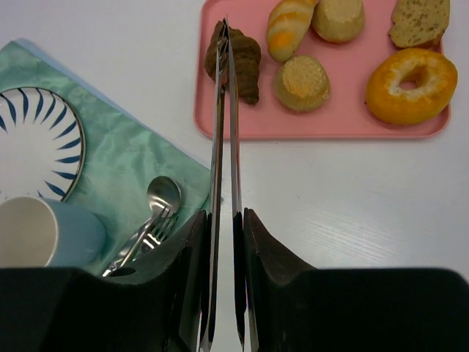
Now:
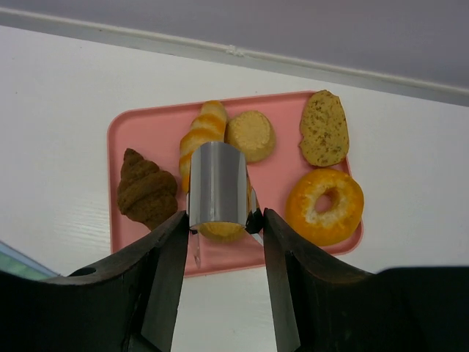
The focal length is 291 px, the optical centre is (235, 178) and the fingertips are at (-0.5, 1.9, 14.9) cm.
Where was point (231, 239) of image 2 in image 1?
[306, 105]
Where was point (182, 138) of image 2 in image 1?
[273, 8]
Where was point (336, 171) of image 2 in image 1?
[429, 51]
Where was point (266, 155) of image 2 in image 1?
[353, 34]
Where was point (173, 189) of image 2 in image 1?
[257, 56]
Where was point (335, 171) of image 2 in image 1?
[427, 50]
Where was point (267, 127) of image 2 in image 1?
[358, 2]
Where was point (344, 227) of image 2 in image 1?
[430, 102]
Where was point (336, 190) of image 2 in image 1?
[426, 69]
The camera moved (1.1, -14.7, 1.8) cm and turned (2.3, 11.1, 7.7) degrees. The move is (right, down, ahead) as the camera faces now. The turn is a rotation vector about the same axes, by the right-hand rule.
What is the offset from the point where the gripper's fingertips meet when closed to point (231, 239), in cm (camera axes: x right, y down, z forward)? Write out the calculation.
Same point in image 1: (306, 105)
Lens distortion: small
Without the rotation = (306, 105) rotated by (-2.3, -11.1, -7.7) degrees = (239, 114)
Shift in y = 114 - 239 = -125 px
Pixels from centre = 114 - 178 = -64 px
Depth = (focal length * move down - pixels from centre * move ahead) / shift = (291 * (-14.7) - (-64) * 1.8) / (-125) = (-4277.7 - (-115.2)) / (-125) = -4162.5 / (-125) = 33.3 cm
Right of the camera = (x - centre x) * depth / focal length = (231 - 235) * 33.3 / 291 = -0.5 cm
Down from the camera = (y - centre y) * depth / focal length = (239 - 178) * 33.3 / 291 = 7.0 cm
From the fingertips = (right, down, depth) - fingertips = (-0.5, 7.0, 33.3) - (-0.5, 1.9, 14.9) = (0.0, 5.1, 18.4) cm
Between the fingers? no
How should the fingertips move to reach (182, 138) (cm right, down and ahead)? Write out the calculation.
Same point in image 1: (273, 8)
Lens distortion: small
Without the rotation = (273, 8) rotated by (-2.3, -11.1, -7.7) degrees = (194, 23)
Shift in y = 23 - 138 = -115 px
Pixels from centre = 23 - 178 = -155 px
Depth = (focal length * move down - pixels from centre * move ahead) / shift = (291 * (-14.7) - (-155) * 1.8) / (-115) = (-4277.7 - (-279)) / (-115) = -3998.7 / (-115) = 34.8 cm
Right of the camera = (x - centre x) * depth / focal length = (182 - 235) * 34.8 / 291 = -6.3 cm
Down from the camera = (y - centre y) * depth / focal length = (138 - 178) * 34.8 / 291 = -4.8 cm
From the fingertips = (right, down, depth) - fingertips = (-6.3, -4.8, 34.8) - (-0.5, 1.9, 14.9) = (-5.8, -6.7, 19.9) cm
Between the fingers? no
